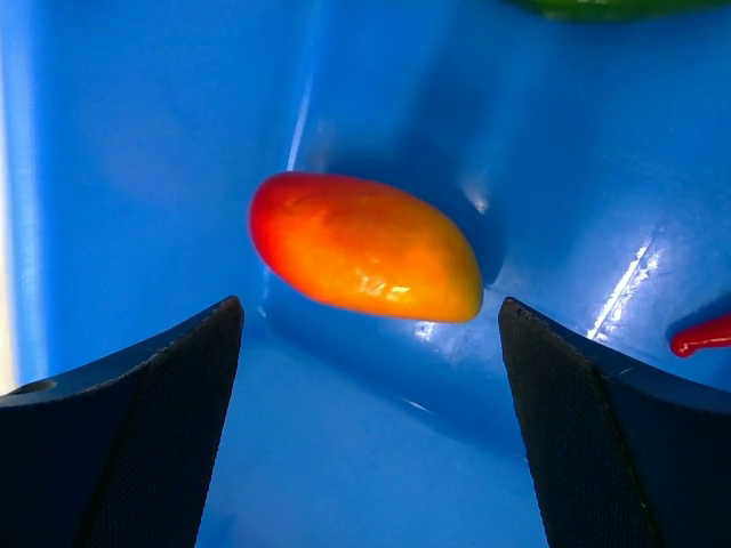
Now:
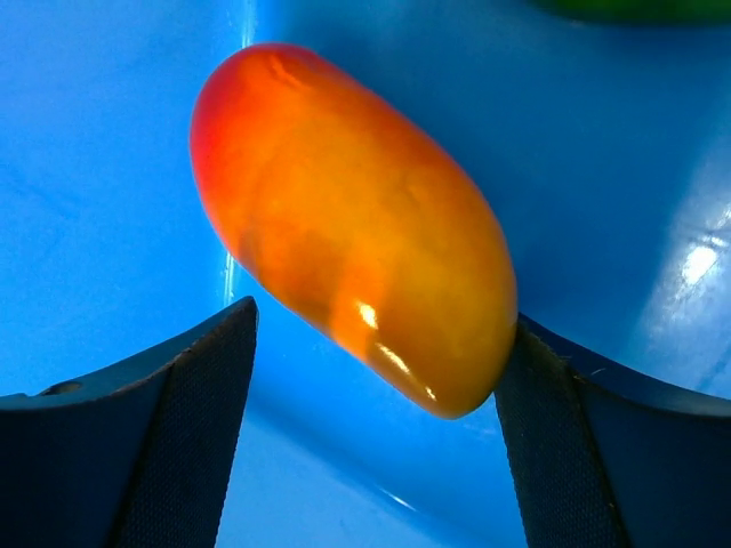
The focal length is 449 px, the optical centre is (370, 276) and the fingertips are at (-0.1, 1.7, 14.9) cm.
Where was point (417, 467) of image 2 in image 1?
[427, 380]
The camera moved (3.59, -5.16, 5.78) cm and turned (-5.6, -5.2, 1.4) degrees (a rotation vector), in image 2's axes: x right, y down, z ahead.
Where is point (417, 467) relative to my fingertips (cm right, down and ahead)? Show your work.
Match in image 1: (427, 380)
Lens distortion: small
Without the rotation = (427, 380) rotated by (5.6, 5.2, -1.4) degrees = (470, 334)
Parallax in y = 334 - 467 = -133 px
Pixels from centre = 334 - 276 = 58 px
Depth = (focal length · move down - pixels from centre · move ahead) / parallax = (449 · (-5.16) - 58 · 5.78) / (-133) = (-2316.84 - 335.24) / (-133) = -2652.08 / (-133) = 19.9 cm
Right of the camera = (x - centre x) · depth / focal length = (417 - 370) · 19.9 / 449 = 2.1 cm
Down from the camera = (y - centre y) · depth / focal length = (467 - 276) · 19.9 / 449 = 8.5 cm
Offset = (right, down, depth) - fingertips = (2.1, 8.5, 19.9) - (-0.1, 1.7, 14.9) = (2.2, 6.8, 5.0) cm
Between the fingers? no
